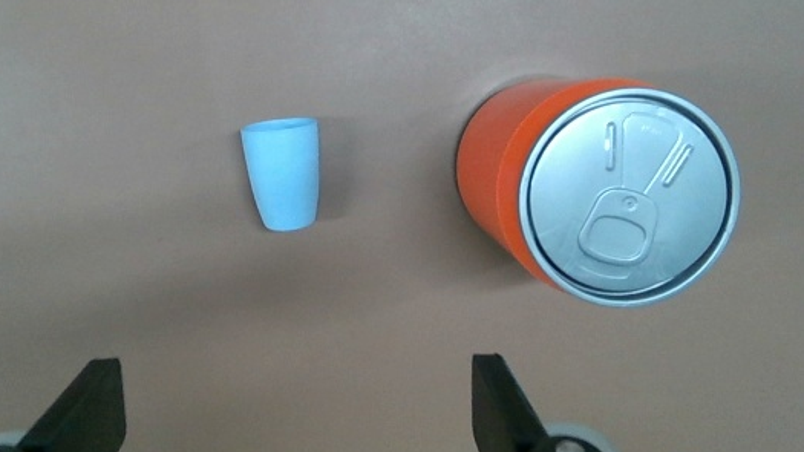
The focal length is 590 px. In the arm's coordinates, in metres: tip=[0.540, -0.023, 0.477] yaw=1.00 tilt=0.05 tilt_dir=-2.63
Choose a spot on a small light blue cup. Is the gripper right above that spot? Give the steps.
Small light blue cup: at (281, 147)
Spot straight below the gripper: (341, 162)
Offset right in the picture: about -0.056 m
Offset up in the picture: about 0.024 m
Picture right, in the arm's axes = (cos(yaw), sin(yaw)) = (cos(1.00), sin(1.00)) = (0.540, 0.841)
Picture up, in the arm's axes = (-sin(yaw), cos(yaw)) = (-0.841, 0.540)
Move = offset right * picture right + offset up * picture up = -0.056 * (0.540, 0.841) + 0.024 * (-0.841, 0.540) = (-0.050, -0.034) m
Goal = tip + move = (0.540, -0.023) + (-0.050, -0.034) = (0.490, -0.057) m
Length of the move = sqrt((-0.050)^2 + (-0.034)^2) = 0.060 m
Lined up (within 0.02 m)? 0.060 >= 0.02, so no
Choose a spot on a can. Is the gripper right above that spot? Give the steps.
Can: at (601, 178)
Spot straight below the gripper: (341, 162)
Offset right in the picture: about 0.198 m
Offset up in the picture: about 0.010 m (measured parallel to the ground, though from here the point appears below the landing spot)
Picture right, in the arm's axes = (cos(yaw), sin(yaw)) = (cos(1.00), sin(1.00)) = (0.540, 0.841)
Picture up, in the arm's axes = (-sin(yaw), cos(yaw)) = (-0.841, 0.540)
Move = offset right * picture right + offset up * picture up = 0.198 * (0.540, 0.841) + 0.010 * (-0.841, 0.540) = (0.099, 0.172) m
Goal = tip + move = (0.540, -0.023) + (0.099, 0.172) = (0.639, 0.149) m
Length of the move = sqrt(0.099^2 + 0.172^2) = 0.198 m
Lined up (within 0.02 m)? 0.198 >= 0.02, so no
